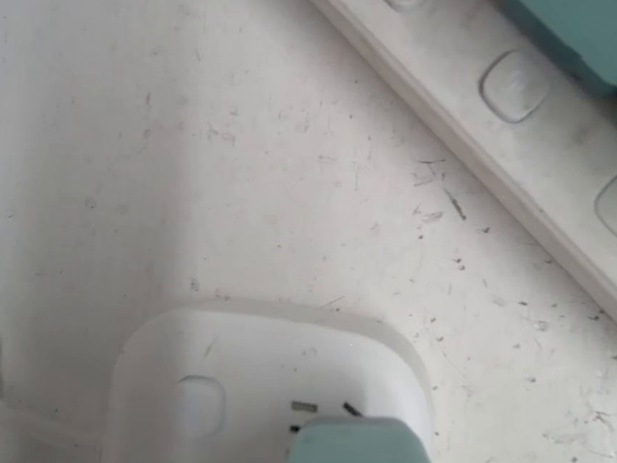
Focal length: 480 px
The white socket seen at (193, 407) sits 14.6 cm from the camera.
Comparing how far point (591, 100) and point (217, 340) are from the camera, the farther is point (217, 340).
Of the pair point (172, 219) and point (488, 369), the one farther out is point (172, 219).
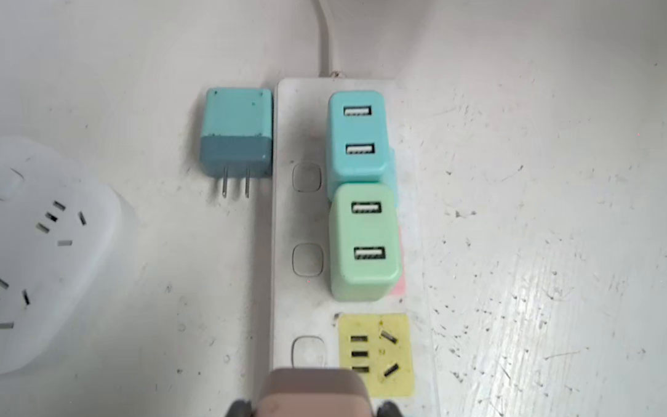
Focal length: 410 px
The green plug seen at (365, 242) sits 16.8 cm from the camera.
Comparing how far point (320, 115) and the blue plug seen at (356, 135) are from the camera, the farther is point (320, 115).
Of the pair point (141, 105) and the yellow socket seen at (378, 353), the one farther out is point (141, 105).
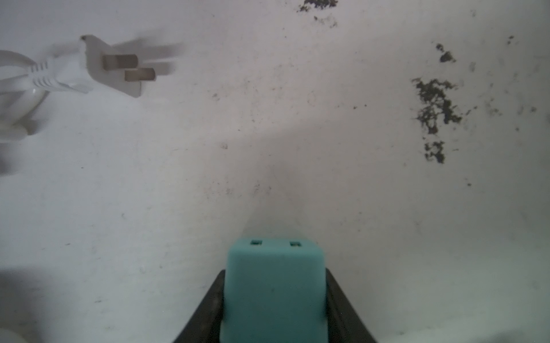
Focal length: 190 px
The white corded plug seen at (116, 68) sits 9.0 cm from the camera.
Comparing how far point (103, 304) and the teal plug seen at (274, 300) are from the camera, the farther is point (103, 304).
